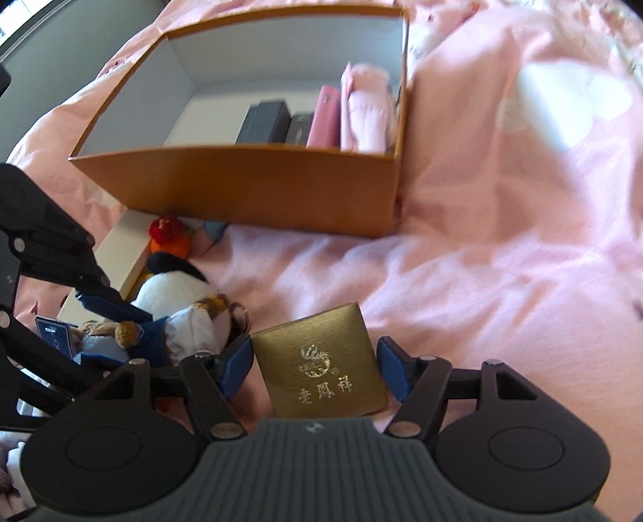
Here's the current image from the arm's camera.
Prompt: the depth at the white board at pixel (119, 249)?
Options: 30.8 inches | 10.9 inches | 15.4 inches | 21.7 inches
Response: 10.9 inches

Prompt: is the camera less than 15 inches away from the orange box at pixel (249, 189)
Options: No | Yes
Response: Yes

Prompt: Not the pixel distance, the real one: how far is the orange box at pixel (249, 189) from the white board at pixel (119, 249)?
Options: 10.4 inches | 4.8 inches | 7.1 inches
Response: 7.1 inches

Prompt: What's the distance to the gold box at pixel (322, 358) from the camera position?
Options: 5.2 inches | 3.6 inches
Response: 5.2 inches

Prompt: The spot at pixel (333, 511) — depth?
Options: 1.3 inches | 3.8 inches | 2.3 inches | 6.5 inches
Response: 1.3 inches

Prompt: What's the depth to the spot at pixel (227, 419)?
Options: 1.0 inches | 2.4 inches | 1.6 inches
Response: 2.4 inches

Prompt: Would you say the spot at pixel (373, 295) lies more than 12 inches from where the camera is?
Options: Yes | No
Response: No

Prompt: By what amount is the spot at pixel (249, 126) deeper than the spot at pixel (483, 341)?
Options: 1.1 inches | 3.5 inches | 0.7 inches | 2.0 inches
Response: 3.5 inches

